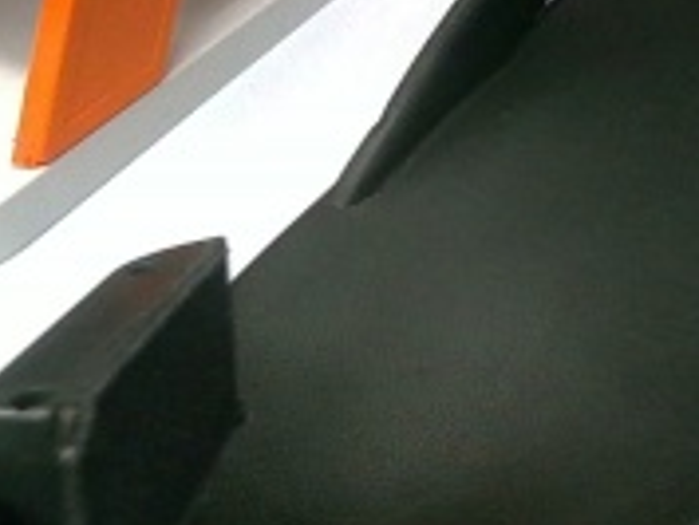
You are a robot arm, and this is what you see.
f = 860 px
distance camera point 152,298
Tell me briefly.
Answer: Roughly 8.3 centimeters.
the depth at point 614,112? Tell me briefly.
Answer: 17.4 centimeters, roughly.
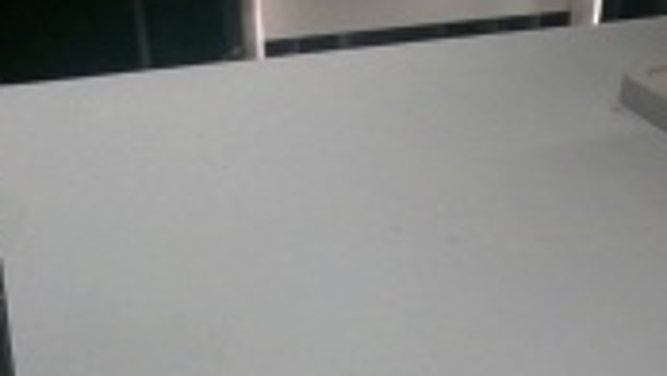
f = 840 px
distance camera point 638,293
Tell me briefly.
Answer: Roughly 22.9 centimeters.
the depth at point 136,36? Tell me briefly.
Answer: 164.7 centimeters, roughly.
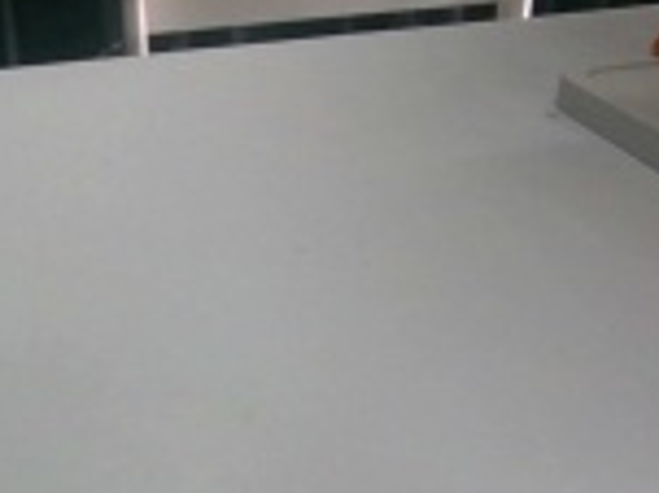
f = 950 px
distance camera point 294,71
Tell me briefly.
Answer: Roughly 40.1 centimeters.
the depth at point 277,189? Tell me briefly.
Answer: 30.0 centimeters, roughly.
